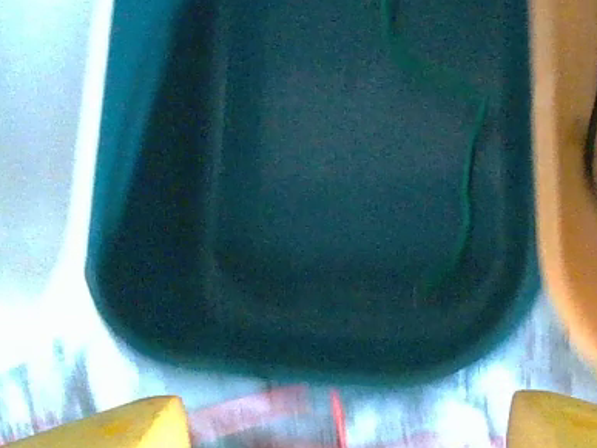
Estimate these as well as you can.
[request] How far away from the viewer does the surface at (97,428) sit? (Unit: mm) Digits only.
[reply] 82
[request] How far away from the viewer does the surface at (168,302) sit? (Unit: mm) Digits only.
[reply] 242
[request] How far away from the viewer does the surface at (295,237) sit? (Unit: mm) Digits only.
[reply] 263
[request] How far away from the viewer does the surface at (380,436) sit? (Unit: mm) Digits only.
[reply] 243
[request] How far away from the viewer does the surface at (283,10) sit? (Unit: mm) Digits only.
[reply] 277
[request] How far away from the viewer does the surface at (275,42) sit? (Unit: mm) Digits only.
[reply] 277
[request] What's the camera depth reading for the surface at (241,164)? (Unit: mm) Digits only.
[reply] 277
